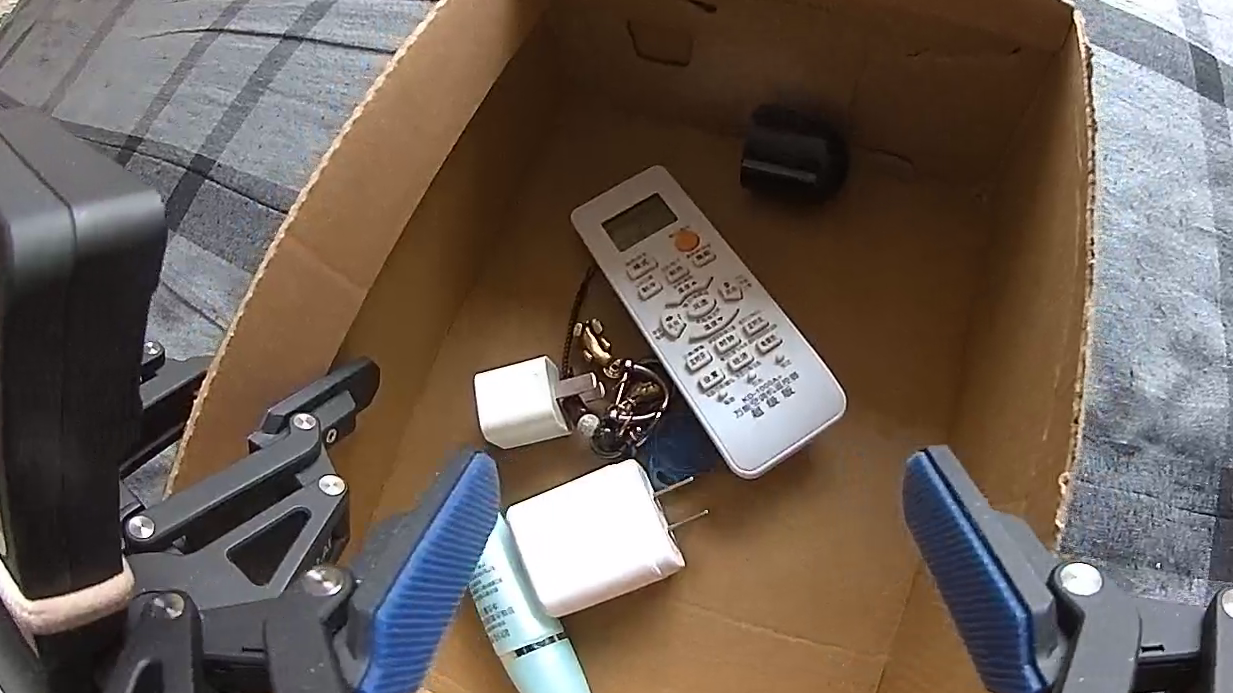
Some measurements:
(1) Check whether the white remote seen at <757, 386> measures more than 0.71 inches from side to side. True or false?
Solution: true
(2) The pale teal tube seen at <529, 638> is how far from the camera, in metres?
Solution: The pale teal tube seen at <529, 638> has a depth from the camera of 0.178 metres.
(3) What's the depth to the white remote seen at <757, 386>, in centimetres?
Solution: Along the camera's viewing axis, the white remote seen at <757, 386> is 21.1 centimetres out.
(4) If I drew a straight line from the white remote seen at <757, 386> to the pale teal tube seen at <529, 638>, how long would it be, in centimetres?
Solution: The white remote seen at <757, 386> and the pale teal tube seen at <529, 638> are 11.9 centimetres apart.
